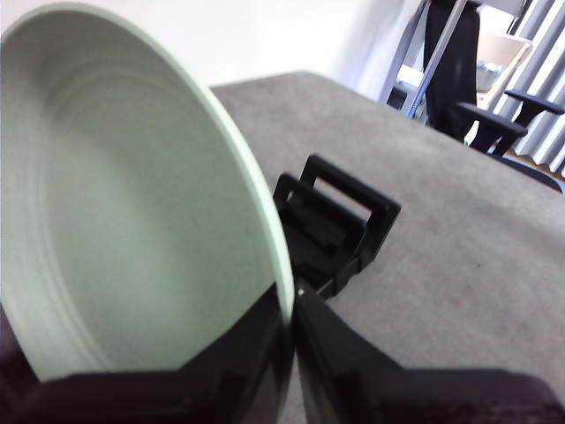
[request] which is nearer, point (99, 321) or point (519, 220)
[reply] point (99, 321)
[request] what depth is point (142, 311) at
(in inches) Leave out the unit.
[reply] 7.2
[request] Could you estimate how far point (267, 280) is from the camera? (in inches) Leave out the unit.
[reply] 5.4
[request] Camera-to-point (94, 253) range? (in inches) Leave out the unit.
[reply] 7.5
